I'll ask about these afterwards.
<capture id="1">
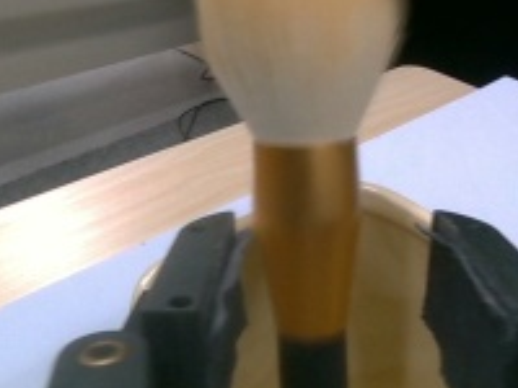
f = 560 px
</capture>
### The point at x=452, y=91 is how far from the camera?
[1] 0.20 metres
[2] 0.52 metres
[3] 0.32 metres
[2] 0.52 metres

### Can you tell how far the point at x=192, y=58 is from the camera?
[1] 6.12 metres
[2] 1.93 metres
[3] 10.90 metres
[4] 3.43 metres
[2] 1.93 metres

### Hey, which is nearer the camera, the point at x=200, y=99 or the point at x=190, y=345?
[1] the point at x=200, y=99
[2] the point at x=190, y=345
[2] the point at x=190, y=345

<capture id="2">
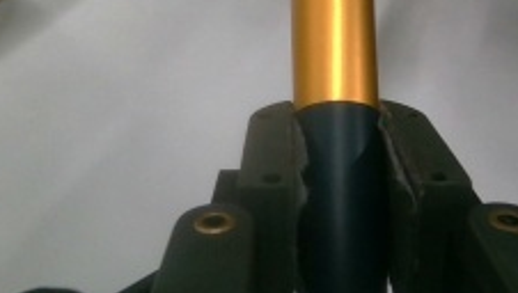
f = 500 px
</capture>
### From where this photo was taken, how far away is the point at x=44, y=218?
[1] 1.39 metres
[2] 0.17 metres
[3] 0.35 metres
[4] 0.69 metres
[2] 0.17 metres

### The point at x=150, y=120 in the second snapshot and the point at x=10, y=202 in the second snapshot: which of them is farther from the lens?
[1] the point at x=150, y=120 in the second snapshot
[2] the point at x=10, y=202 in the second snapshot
[1] the point at x=150, y=120 in the second snapshot

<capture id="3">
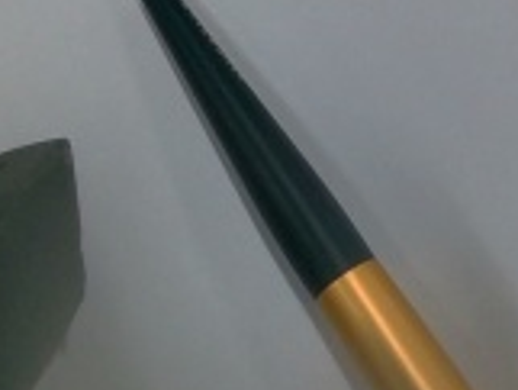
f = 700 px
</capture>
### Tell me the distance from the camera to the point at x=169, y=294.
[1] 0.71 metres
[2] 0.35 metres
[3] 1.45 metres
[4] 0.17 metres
[4] 0.17 metres

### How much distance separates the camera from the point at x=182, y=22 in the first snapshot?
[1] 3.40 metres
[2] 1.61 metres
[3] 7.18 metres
[2] 1.61 metres

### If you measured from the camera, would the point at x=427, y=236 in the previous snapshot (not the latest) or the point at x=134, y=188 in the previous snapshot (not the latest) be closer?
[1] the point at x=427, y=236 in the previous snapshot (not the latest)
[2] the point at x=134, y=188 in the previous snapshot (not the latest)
[1] the point at x=427, y=236 in the previous snapshot (not the latest)

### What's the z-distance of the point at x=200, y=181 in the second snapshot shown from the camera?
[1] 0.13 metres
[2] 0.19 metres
[2] 0.19 metres

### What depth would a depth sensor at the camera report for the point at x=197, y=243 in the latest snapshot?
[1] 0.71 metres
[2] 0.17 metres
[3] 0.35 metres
[2] 0.17 metres

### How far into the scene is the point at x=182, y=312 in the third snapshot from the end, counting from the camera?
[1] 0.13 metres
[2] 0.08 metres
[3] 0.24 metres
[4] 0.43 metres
[2] 0.08 metres

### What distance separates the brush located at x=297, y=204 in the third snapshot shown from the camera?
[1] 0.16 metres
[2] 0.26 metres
[1] 0.16 metres

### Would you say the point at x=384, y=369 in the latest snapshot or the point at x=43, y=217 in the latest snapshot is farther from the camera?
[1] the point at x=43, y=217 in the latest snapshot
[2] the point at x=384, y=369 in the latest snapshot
[2] the point at x=384, y=369 in the latest snapshot

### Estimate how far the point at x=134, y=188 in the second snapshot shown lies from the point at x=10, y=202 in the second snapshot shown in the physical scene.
0.04 metres.

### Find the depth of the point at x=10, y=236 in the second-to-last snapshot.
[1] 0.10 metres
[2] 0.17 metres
[2] 0.17 metres

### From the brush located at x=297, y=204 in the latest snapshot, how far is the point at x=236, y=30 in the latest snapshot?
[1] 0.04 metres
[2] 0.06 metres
[2] 0.06 metres

